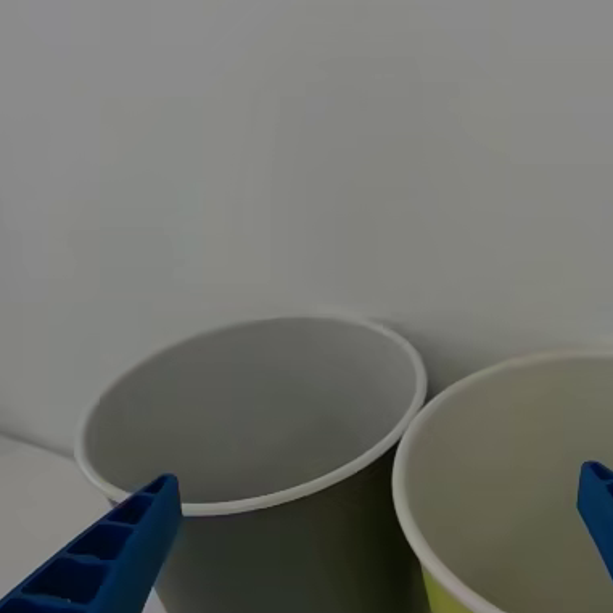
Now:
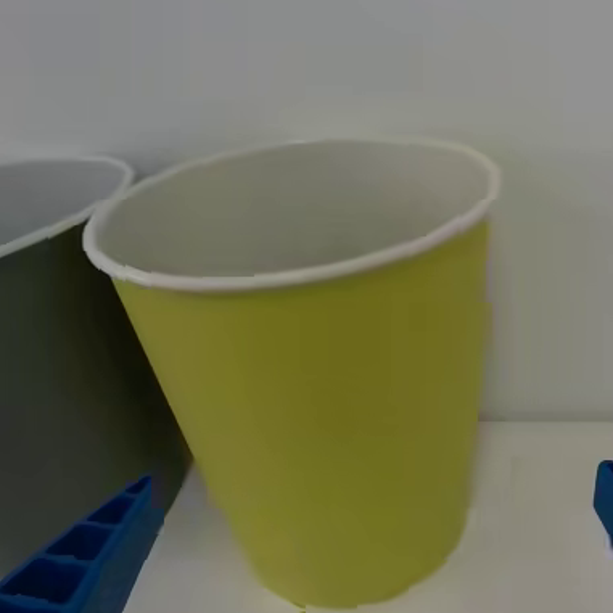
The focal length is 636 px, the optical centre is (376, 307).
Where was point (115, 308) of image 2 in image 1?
[394, 517]
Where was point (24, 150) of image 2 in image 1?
[314, 301]
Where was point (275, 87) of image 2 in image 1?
[586, 292]
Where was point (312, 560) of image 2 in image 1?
out of view
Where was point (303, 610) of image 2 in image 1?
out of view
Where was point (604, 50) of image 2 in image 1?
out of view
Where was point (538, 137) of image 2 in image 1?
out of view
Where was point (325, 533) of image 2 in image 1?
out of view
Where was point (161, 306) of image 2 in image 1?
out of view
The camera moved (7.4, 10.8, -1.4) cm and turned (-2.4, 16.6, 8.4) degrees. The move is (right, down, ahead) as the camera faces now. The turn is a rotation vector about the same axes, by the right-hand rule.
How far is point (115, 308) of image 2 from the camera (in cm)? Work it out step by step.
In image 1: (394, 517)
Lens distortion: small
Corrected for the turn = (394, 517) rotated by (2.4, -16.6, -8.4) degrees = (237, 502)
Shift in y = 502 - 308 = 194 px
Pixels from centre = 502 - 307 = 195 px
Depth = (focal length * move down - pixels from centre * move ahead) / shift = (636 * 10.8 - 195 * (-1.4)) / 194 = (6868.8 - (-273)) / 194 = 7141.8 / 194 = 36.8 cm
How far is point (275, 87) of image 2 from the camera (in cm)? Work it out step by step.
In image 1: (586, 292)
Lens distortion: small
Corrected for the turn = (586, 292) rotated by (2.4, -16.6, -8.4) degrees = (389, 251)
Shift in y = 251 - 87 = 164 px
Pixels from centre = 251 - 307 = -56 px
Depth = (focal length * move down - pixels from centre * move ahead) / shift = (636 * 10.8 - (-56) * (-1.4)) / 164 = (6868.8 - 78.4) / 164 = 6790.4 / 164 = 41.4 cm
